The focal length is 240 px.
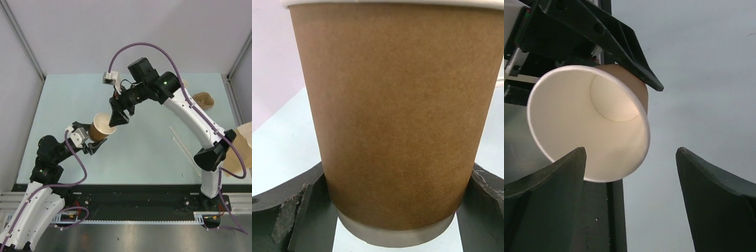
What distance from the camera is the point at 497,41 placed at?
6.7 cm

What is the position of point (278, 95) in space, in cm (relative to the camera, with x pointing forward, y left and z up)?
(69.0, 27.1, 8.5)

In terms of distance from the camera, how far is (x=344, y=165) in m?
0.088

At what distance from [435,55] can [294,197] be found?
0.207 feet

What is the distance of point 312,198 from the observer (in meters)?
0.092

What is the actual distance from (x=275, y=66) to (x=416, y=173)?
667 mm

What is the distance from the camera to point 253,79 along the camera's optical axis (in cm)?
63.1

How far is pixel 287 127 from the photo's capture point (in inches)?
24.91

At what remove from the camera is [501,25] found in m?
0.065

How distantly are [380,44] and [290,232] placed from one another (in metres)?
0.061

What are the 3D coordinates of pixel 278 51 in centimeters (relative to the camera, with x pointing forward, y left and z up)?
(65.5, 25.6, 19.3)

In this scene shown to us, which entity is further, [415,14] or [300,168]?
[300,168]

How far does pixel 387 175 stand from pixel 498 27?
0.056 metres

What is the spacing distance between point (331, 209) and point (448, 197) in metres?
0.056

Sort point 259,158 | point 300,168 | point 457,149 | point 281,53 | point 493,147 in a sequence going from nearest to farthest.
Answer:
point 457,149 → point 493,147 → point 300,168 → point 259,158 → point 281,53

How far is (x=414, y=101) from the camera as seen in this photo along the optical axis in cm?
6.7

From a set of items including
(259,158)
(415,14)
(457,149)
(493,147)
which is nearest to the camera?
(415,14)

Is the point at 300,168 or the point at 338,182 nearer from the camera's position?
the point at 338,182

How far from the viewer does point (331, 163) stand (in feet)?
0.309

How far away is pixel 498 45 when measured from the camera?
6.9 centimetres

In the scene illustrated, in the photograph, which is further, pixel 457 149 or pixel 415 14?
pixel 457 149

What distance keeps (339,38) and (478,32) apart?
0.120 feet

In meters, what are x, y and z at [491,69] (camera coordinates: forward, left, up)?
(0.072, -0.036, 0.018)
